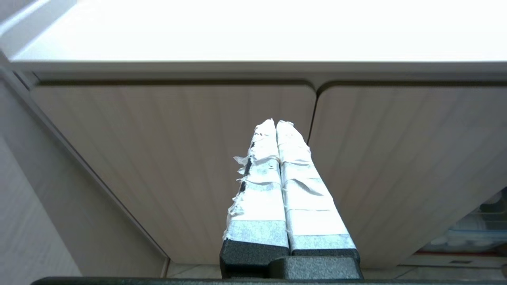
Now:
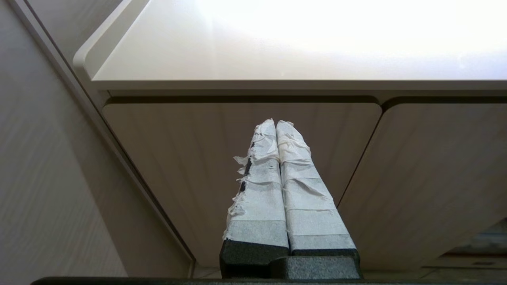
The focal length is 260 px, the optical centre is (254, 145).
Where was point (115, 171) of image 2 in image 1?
[63, 161]
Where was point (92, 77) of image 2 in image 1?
[12, 57]
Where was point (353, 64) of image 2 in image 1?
[281, 45]
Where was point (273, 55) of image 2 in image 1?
[203, 37]
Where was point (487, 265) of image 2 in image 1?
[464, 263]
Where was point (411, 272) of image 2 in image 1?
[389, 270]
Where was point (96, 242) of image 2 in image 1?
[36, 232]
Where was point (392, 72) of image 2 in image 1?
[320, 53]
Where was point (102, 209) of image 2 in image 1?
[45, 199]
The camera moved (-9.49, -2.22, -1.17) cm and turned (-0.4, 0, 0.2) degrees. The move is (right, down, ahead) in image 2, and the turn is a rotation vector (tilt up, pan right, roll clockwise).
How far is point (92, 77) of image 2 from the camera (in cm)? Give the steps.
Same point in image 1: (12, 57)
Lens distortion: small
Without the rotation = (12, 57) rotated by (0.4, 0, -0.2) degrees = (11, 56)
Shift in x = 11 - 92 = -81 px
Pixels from centre = 11 - 254 = -243 px
Depth = (focal length · move right - pixels from centre · move ahead) / shift = (260 · (-9.49) - (-243) · (-1.17)) / (-81) = (-2467.4 - 284.31) / (-81) = -2751.71 / (-81) = 34.0 cm
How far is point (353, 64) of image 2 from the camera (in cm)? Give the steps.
Same point in image 1: (281, 45)
Lens distortion: small
Without the rotation = (281, 45) rotated by (0.4, 0, -0.2) degrees = (281, 43)
Shift in x = 281 - 353 = -72 px
Pixels from centre = 281 - 254 = 27 px
Depth = (focal length · move right - pixels from centre · move ahead) / shift = (260 · (-9.49) - 27 · (-1.17)) / (-72) = (-2467.4 - (-31.59)) / (-72) = -2435.81 / (-72) = 33.8 cm
